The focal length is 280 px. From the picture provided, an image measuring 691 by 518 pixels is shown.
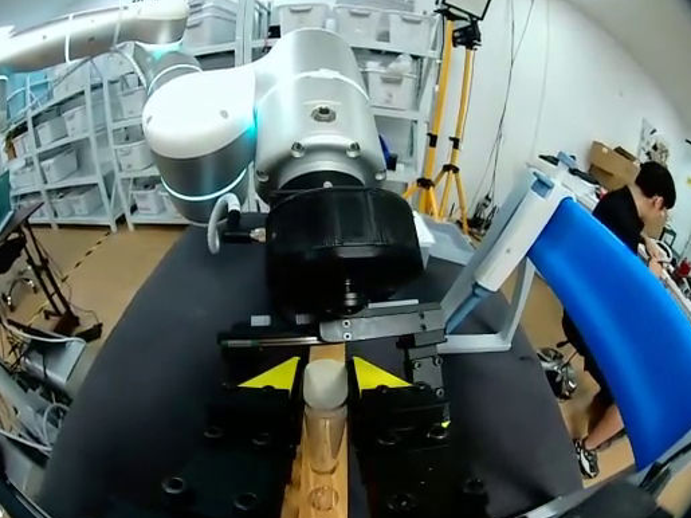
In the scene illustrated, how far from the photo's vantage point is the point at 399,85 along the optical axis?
1388mm

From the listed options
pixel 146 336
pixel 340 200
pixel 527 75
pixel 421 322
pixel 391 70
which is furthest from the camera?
pixel 527 75

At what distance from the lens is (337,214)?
100mm

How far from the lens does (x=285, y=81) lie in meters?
0.185

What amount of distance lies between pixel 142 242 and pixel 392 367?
2.236 meters

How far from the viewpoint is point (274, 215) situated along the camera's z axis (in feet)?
0.361

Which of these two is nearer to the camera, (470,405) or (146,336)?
(470,405)

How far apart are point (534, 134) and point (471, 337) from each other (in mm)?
2631

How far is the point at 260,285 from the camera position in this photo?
0.468 metres

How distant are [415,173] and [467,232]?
0.914 metres

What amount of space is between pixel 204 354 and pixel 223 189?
229mm

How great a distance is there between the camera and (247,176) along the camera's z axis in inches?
11.04

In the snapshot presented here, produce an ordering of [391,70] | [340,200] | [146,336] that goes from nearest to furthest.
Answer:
[340,200]
[146,336]
[391,70]

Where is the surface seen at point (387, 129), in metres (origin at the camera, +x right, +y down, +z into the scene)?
(0.343, -1.030, 2.080)

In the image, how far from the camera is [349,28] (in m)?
1.257

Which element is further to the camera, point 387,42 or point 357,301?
point 387,42

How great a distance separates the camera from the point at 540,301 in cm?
165.8

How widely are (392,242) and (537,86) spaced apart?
9.433ft

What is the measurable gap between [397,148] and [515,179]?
4.060ft

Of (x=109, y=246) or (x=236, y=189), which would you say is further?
(x=109, y=246)

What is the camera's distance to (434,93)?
1.399 metres

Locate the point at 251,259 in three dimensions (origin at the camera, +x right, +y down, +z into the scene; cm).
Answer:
(-18.1, 0.1, 52.7)

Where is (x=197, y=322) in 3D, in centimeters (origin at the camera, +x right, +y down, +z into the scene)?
(-22.4, 9.8, 38.3)
